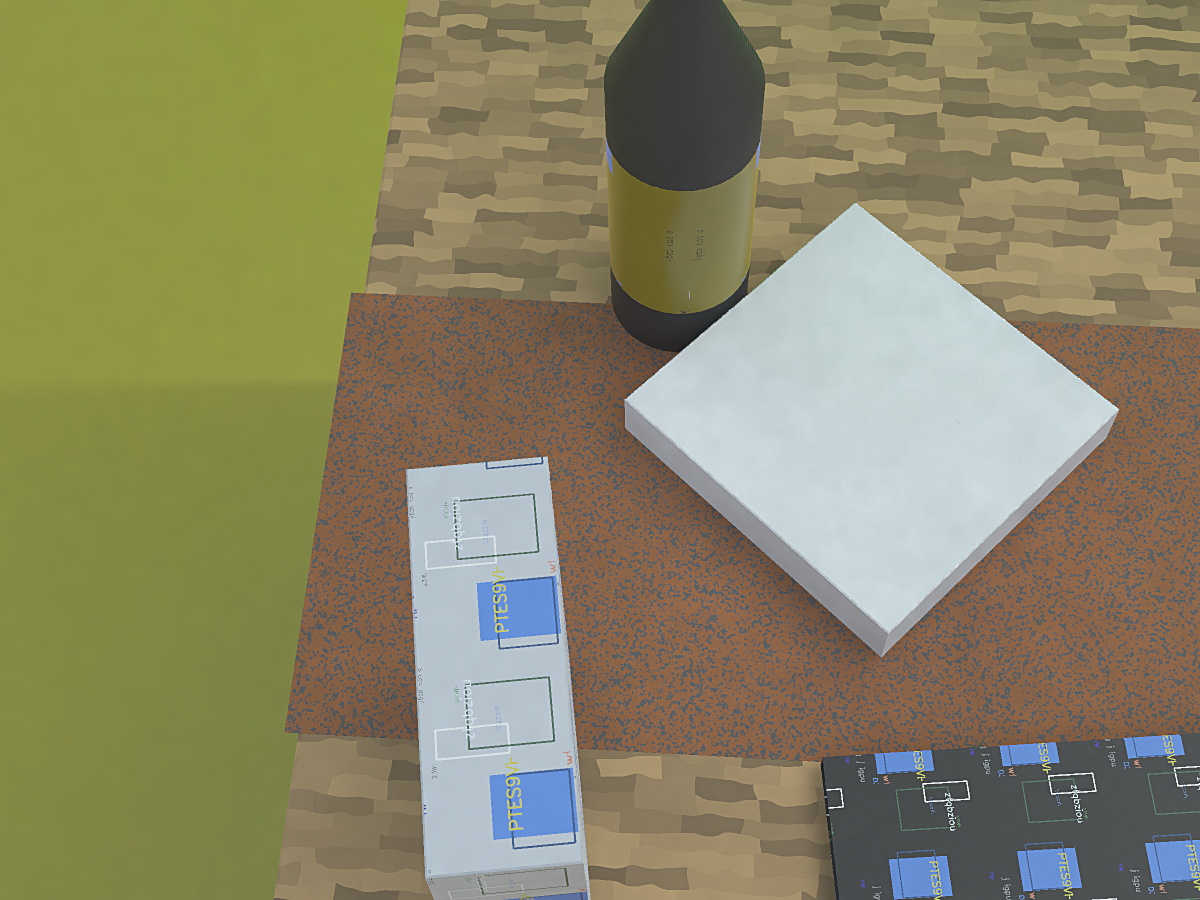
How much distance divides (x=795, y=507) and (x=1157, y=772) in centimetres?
21.5

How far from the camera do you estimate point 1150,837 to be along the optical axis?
866mm

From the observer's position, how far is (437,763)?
2.204ft

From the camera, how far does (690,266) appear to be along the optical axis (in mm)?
935

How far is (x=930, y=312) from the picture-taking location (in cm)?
98.0

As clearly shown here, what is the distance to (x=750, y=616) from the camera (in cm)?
93.7

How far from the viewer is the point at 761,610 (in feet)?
3.078

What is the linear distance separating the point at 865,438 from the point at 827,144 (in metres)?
0.215

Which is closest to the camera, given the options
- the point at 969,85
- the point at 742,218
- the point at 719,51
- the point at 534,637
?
the point at 534,637

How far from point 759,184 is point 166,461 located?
0.912 metres

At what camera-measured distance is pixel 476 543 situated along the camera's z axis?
713 millimetres

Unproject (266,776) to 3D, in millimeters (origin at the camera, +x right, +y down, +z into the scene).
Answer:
(-298, 292, 1644)

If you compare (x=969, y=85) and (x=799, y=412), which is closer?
(x=799, y=412)

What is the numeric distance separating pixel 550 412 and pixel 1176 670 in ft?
1.146

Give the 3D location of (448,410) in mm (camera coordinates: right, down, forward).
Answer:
(-82, -21, 997)

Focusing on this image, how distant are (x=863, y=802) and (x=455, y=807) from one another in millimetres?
281

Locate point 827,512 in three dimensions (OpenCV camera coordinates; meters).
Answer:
(0.115, 0.032, 0.927)

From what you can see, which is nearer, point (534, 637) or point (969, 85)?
point (534, 637)

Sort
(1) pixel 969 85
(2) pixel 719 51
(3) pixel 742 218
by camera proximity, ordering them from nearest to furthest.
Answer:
(2) pixel 719 51 < (3) pixel 742 218 < (1) pixel 969 85

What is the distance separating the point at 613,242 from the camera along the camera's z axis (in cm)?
95.9

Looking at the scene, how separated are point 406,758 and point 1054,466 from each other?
358mm

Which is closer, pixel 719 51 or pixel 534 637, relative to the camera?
pixel 534 637

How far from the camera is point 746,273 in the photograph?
3.229 feet
